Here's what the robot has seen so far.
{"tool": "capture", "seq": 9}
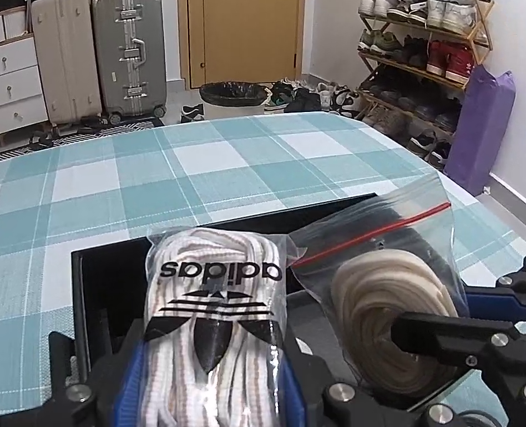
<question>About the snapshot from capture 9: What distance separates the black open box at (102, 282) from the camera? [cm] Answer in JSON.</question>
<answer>{"estimate_cm": 15.0}</answer>
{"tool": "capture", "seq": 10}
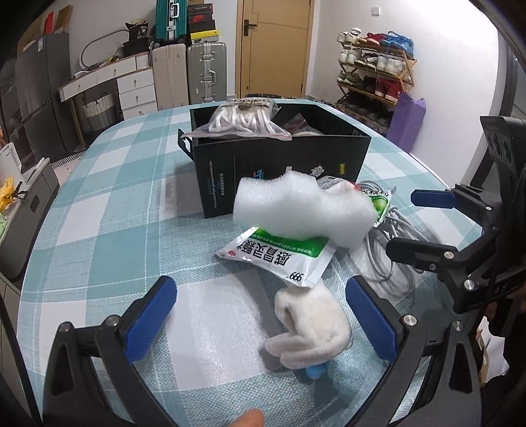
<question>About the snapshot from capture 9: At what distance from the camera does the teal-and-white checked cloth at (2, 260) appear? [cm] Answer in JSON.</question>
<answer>{"estimate_cm": 22.6}</answer>
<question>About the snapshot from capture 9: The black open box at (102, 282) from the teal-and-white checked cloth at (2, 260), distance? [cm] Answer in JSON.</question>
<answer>{"estimate_cm": 16.1}</answer>
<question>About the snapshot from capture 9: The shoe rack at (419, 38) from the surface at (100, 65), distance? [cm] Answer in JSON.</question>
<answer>{"estimate_cm": 156.9}</answer>
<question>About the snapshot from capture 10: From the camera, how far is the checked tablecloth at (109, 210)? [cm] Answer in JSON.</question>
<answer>{"estimate_cm": 18.5}</answer>
